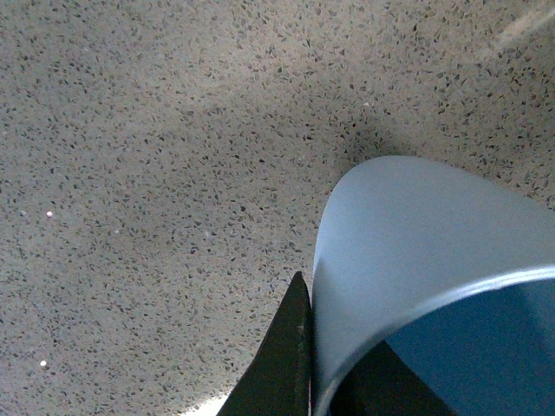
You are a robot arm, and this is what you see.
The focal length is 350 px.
<question>Camera distance of point <75, 374>?
[1] 0.44 m
[2] 0.20 m
[3] 0.30 m</question>
<answer>[2] 0.20 m</answer>
<question>I'd like the distance from the camera to point <67, 401>.
[1] 0.21 m
[2] 0.29 m</question>
<answer>[1] 0.21 m</answer>
<question>Point <179, 381> vs point <408, 258>: is the first one nearer the camera?
[1] No
[2] Yes</question>
<answer>[1] No</answer>
